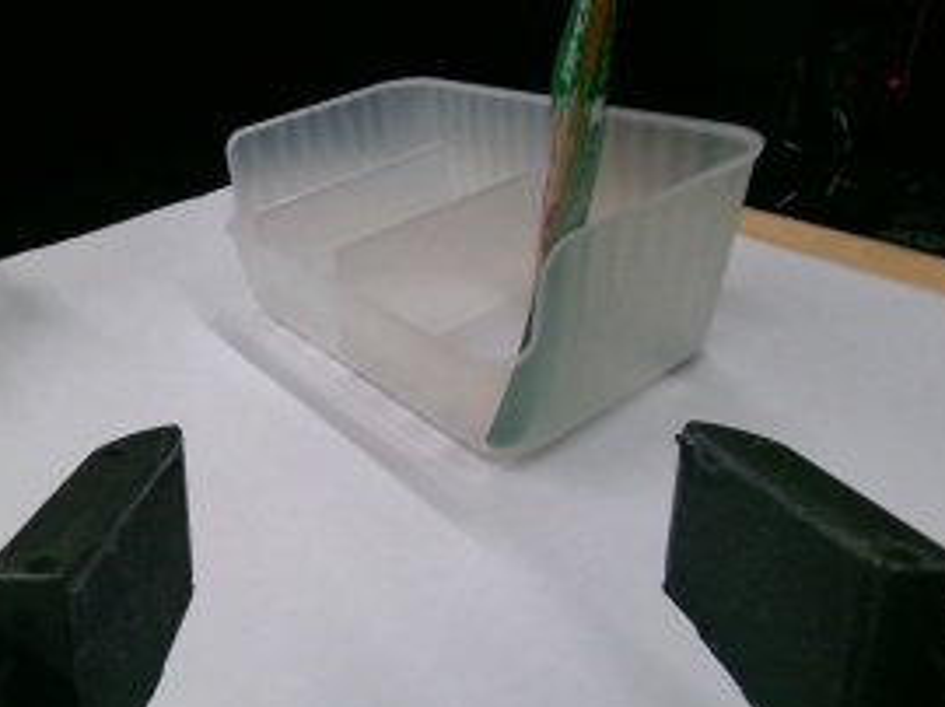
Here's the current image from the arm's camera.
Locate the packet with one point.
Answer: (561, 194)
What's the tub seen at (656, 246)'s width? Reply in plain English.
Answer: The physical width of the tub seen at (656, 246) comes out to 23.5 centimetres.
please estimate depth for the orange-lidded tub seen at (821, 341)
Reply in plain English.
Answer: I'd need a view that shows the orange-lidded tub, and this one doesn't.
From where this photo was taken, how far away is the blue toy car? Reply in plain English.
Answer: I'd need a view that shows the blue toy car, and this one doesn't.
